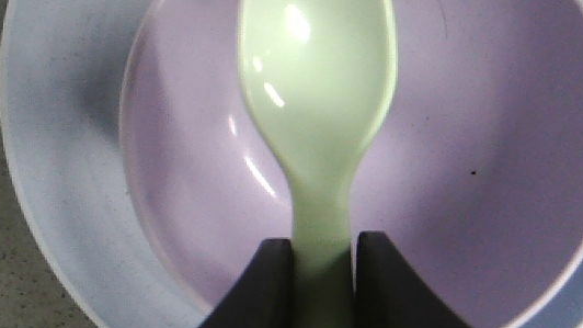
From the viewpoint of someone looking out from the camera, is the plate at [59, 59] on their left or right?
left

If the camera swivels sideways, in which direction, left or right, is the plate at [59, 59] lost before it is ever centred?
right

